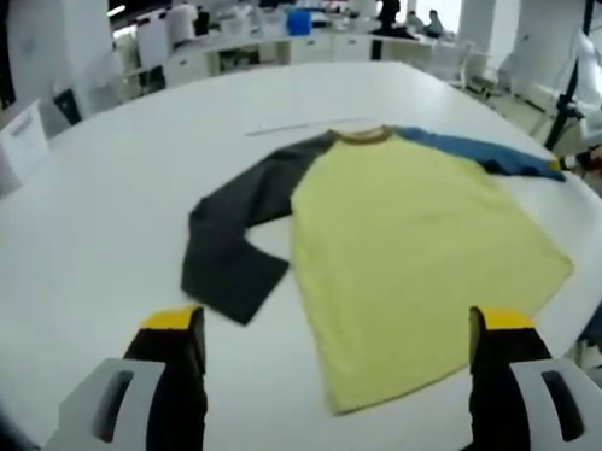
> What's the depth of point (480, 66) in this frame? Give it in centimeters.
228.4
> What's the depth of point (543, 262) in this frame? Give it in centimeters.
22.7
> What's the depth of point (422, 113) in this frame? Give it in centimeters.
53.7
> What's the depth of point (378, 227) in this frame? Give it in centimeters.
29.9
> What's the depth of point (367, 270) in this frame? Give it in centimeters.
26.2
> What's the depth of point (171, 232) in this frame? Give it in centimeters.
32.2
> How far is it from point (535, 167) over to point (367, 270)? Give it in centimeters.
46.8
